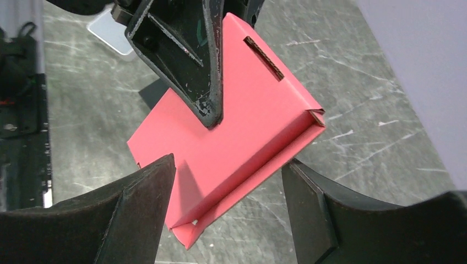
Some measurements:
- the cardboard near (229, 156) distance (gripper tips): 1.0 cm
